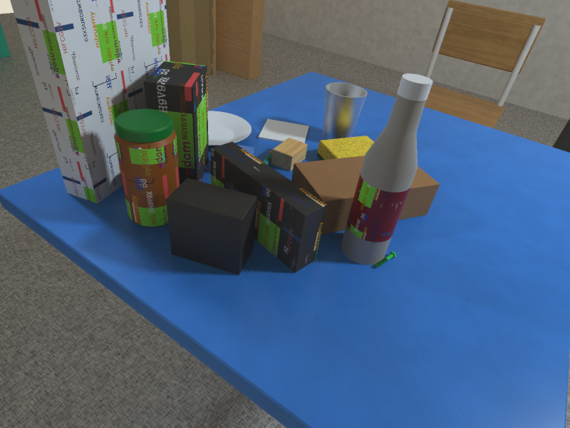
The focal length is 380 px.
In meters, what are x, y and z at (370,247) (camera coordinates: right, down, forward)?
(0.107, 0.042, 0.470)

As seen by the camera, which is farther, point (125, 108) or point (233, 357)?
point (125, 108)

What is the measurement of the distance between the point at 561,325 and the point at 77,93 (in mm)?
631

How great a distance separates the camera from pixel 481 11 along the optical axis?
1.72 metres

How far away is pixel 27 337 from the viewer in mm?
1114

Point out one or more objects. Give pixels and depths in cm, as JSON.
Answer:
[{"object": "box", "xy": [185, 110], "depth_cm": 49.5}, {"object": "block", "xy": [288, 153], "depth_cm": 63.9}]

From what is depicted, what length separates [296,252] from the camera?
444mm

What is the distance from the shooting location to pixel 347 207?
0.51 metres

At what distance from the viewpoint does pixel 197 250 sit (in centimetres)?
44.6

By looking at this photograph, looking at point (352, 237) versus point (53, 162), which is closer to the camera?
point (352, 237)

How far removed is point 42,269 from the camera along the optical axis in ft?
4.32

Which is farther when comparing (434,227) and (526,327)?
(434,227)

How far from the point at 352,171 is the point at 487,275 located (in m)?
0.23

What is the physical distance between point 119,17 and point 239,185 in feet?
0.83

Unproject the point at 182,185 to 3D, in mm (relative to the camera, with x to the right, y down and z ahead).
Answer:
(-119, -33, 435)

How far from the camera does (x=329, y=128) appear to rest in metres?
0.73

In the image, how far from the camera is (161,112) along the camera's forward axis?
45.9cm

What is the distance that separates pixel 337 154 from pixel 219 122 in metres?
0.26
